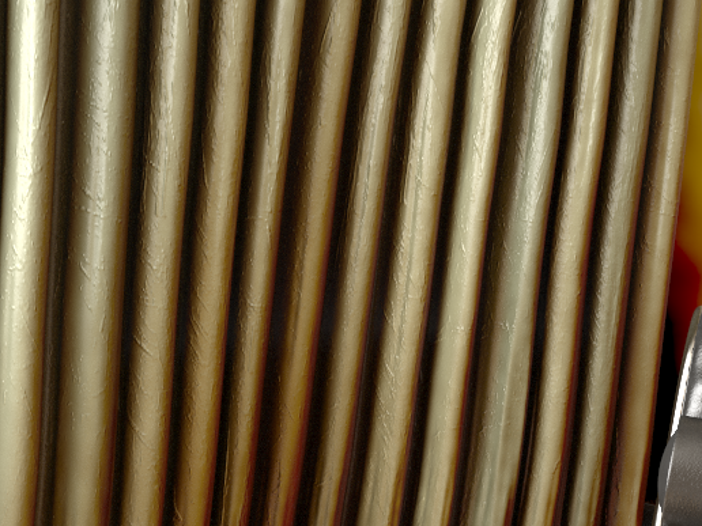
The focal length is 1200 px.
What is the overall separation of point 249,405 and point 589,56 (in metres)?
0.83

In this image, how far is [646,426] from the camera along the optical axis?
7.53 ft

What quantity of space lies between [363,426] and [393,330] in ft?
0.68

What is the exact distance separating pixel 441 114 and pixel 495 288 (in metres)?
0.35

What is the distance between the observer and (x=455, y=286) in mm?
2129

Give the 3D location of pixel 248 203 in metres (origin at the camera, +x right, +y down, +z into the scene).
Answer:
(-0.16, -0.10, 1.94)

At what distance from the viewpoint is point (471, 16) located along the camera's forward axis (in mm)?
2038

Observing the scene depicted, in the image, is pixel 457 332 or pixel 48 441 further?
pixel 457 332

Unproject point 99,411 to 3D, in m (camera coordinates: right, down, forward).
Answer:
(-0.37, 0.22, 1.85)

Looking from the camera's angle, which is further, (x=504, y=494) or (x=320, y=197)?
(x=504, y=494)

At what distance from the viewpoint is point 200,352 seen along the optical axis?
1.94 meters

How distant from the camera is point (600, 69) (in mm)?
2073

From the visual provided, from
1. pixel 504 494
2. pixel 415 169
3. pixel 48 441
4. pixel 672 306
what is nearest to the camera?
pixel 48 441

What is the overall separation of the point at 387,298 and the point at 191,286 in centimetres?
39

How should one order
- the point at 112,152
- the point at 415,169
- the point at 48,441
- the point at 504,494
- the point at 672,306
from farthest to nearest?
the point at 672,306 → the point at 504,494 → the point at 415,169 → the point at 48,441 → the point at 112,152

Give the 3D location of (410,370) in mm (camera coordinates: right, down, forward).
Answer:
(106, 188, 2147)

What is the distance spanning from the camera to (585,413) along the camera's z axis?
7.39ft

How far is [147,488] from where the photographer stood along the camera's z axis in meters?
1.93

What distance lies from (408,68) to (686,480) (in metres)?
0.97

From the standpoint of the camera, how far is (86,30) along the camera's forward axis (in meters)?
1.72

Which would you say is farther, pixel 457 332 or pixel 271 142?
pixel 457 332

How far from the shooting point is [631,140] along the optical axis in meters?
2.13

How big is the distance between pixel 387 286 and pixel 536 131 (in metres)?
0.38
